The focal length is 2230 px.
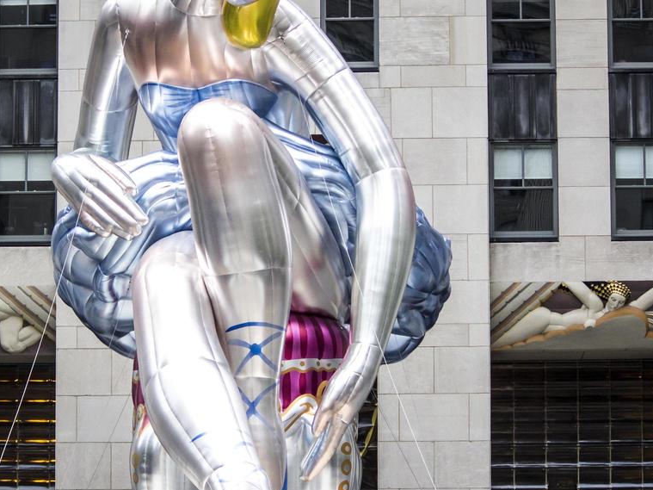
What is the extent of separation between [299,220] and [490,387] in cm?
2032

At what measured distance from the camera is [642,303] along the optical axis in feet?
111

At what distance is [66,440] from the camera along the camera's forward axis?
33.7 m

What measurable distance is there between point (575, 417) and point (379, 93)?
242 inches

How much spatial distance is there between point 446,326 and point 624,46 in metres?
5.28

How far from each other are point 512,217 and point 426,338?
2530 mm

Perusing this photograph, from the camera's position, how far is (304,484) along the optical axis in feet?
47.6

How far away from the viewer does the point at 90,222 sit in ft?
49.6

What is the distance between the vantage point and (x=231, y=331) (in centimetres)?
1429

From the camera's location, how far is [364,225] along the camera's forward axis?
1473cm

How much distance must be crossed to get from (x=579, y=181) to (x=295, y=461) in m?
20.3

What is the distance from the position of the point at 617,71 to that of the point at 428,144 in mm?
3208

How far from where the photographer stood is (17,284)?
112 ft

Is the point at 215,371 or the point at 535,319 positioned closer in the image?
the point at 215,371

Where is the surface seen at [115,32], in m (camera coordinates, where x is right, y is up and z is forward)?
(-1.46, 1.47, 15.39)

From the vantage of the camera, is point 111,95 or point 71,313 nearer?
point 111,95

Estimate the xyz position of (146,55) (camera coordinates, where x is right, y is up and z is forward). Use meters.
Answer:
(-1.23, 1.30, 15.24)

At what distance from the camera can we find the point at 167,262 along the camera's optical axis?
1443cm

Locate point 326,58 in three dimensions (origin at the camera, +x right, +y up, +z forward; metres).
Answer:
(0.00, 1.25, 15.03)

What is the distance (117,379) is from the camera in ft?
110

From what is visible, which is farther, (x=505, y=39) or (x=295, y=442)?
(x=505, y=39)
